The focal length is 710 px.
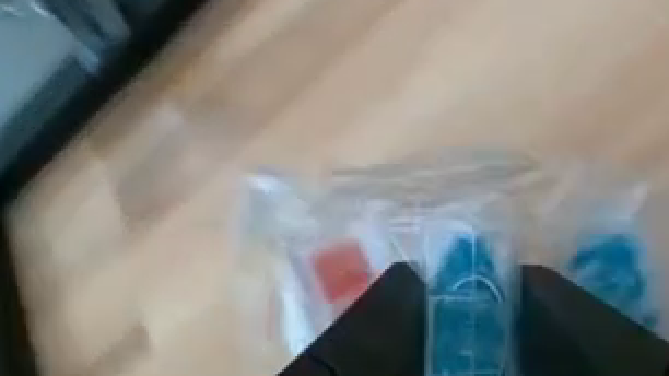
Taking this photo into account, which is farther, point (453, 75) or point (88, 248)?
point (88, 248)

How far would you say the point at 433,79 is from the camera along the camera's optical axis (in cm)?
21.7

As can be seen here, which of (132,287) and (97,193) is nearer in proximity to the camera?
(132,287)

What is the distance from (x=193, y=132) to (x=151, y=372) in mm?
88

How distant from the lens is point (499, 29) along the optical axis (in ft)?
0.68

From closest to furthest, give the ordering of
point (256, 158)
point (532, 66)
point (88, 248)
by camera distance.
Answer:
point (532, 66)
point (256, 158)
point (88, 248)

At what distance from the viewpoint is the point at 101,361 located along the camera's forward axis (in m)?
0.27

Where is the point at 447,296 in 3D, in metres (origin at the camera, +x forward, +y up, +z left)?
(0.104, -0.016, -0.017)

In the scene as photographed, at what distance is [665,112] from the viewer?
172 mm

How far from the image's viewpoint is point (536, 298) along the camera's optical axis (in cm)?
9.0

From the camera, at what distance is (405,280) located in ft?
0.32

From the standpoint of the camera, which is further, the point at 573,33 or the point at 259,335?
the point at 259,335

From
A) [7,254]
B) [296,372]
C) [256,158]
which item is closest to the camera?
[296,372]

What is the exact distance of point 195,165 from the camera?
0.27 meters

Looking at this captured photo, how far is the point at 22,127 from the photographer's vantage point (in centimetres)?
31.0

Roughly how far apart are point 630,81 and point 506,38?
4.1cm

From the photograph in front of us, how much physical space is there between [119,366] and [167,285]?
0.03 metres

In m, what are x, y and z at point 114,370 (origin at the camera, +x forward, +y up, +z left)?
(0.263, -0.065, 0.078)

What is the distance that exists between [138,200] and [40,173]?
0.07m

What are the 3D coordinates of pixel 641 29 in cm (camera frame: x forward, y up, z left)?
(18.2, 4.3, -8.3)

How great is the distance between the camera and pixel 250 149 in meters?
0.26
